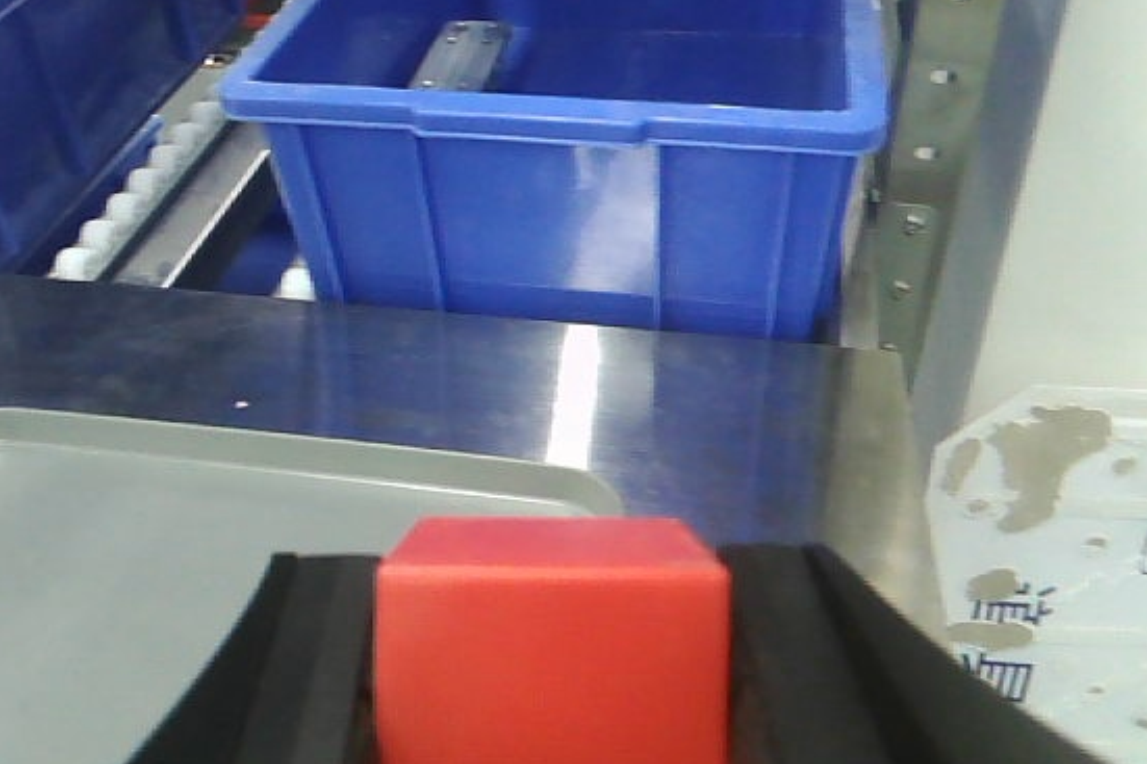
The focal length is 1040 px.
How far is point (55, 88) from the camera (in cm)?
72.6
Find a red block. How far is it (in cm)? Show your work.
Pixel: (554, 650)
Edges: (375, 696), (725, 696)
Size in pixels = 725 - 375 = 350 px
Actual size ≈ 3.2 cm
Distance from the camera = focal length × actual size / size in pixels = 1040 × 3.2 / 350 = 9.5 cm
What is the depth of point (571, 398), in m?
0.544
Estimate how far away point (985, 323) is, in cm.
80.5
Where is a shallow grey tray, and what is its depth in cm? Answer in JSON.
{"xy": [73, 561], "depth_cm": 45.3}
